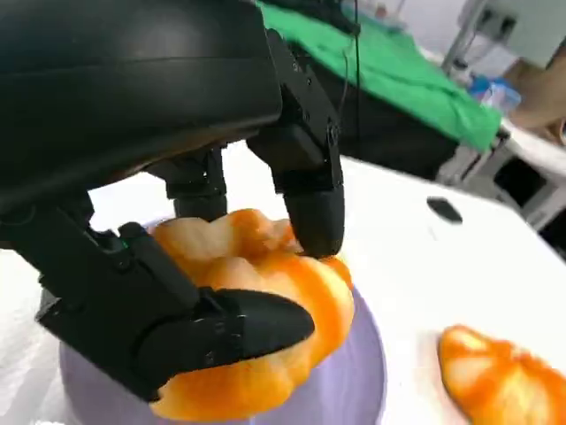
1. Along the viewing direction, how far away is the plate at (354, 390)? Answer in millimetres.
I'd say 228 millimetres.
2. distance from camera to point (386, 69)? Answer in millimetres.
About 711 millimetres from the camera.
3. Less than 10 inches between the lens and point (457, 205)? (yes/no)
No.
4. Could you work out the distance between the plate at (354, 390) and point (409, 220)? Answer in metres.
Around 0.285 metres.
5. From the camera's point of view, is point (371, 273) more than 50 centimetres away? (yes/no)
No.
